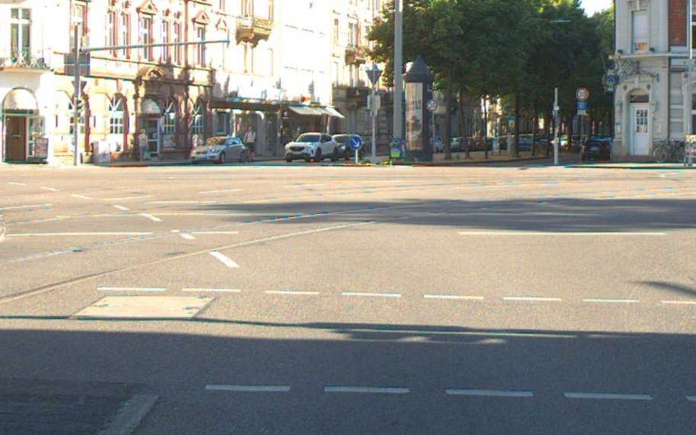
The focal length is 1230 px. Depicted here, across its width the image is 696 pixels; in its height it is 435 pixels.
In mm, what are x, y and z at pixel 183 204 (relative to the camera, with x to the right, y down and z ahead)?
(-2952, -236, 22372)

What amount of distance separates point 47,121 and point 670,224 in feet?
148

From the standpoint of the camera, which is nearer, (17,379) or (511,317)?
(17,379)

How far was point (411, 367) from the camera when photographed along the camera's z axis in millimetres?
7734

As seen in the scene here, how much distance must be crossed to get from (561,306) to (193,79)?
214 feet

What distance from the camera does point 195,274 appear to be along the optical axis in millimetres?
11863

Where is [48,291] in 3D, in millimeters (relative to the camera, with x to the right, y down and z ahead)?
(-2550, 595, 10760)

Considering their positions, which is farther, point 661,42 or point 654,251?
point 661,42

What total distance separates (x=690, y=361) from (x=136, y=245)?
322 inches

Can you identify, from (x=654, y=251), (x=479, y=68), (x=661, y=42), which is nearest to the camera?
(x=654, y=251)

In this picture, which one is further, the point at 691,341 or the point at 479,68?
the point at 479,68

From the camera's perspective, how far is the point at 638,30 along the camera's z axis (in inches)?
2292

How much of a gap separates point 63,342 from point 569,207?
1454 cm

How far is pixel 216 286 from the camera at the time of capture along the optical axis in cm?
1098

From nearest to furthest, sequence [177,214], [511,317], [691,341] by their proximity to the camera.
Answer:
[691,341], [511,317], [177,214]

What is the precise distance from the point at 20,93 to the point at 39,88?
4.12 ft

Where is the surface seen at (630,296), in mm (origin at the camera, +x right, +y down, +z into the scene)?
(2520, 672, 10977)

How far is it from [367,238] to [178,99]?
191 feet

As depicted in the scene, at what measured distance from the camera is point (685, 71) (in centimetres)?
5683

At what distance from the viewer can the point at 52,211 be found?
67.8ft

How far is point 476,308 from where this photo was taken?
10.1 metres

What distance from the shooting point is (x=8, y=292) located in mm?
10672

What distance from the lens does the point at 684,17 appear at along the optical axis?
186 feet
